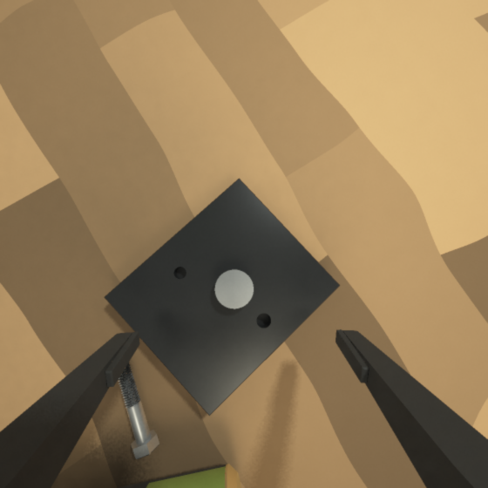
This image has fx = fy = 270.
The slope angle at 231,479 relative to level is 89°.
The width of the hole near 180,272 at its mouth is 0.3 inches.
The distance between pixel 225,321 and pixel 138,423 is 2.8 inches.
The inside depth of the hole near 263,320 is 0.3 inches.
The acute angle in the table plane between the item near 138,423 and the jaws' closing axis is 71°.
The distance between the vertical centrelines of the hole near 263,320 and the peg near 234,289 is 0.9 inches.
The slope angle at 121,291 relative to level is 0°.
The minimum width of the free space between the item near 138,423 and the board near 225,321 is 0.6 inches.
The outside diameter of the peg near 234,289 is 0.8 inches.
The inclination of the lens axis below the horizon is 83°.
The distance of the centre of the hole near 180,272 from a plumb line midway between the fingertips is 1.6 inches.
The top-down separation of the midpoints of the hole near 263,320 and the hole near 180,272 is 2.1 inches.
